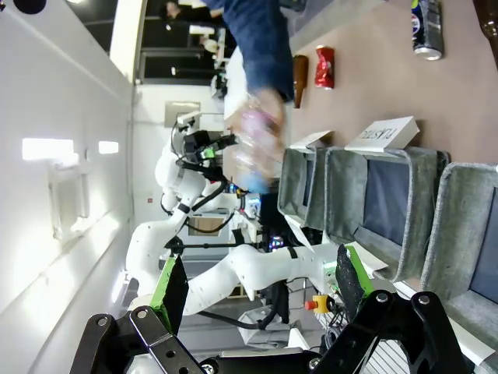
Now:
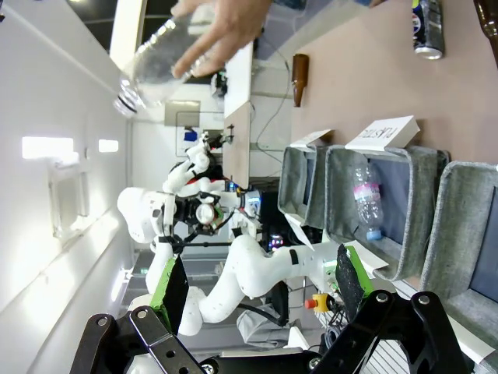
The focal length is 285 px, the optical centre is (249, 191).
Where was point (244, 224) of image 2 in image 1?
[244, 225]
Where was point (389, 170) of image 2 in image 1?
[388, 171]
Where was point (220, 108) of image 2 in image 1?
[220, 110]
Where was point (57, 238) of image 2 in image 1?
[57, 239]
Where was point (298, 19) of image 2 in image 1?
[298, 20]
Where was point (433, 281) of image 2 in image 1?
[432, 282]
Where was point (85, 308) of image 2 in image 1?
[85, 309]
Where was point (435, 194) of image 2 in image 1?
[435, 195]
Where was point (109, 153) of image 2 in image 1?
[109, 154]
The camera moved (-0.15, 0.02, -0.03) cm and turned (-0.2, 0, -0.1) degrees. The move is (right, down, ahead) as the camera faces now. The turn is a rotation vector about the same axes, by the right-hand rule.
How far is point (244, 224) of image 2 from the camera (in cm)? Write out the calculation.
Same point in image 1: (244, 225)
Lens distortion: small
Corrected for the turn = (244, 225) rotated by (0.2, 0, 0.1) degrees = (244, 224)
Parallax in x = 244 - 244 = 0 px, too small to triangulate
Estimated depth ~ 217.2 cm
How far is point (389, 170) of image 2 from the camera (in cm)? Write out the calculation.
Same point in image 1: (388, 171)
Lens distortion: too large to triangulate
Estimated depth ~ 52.6 cm
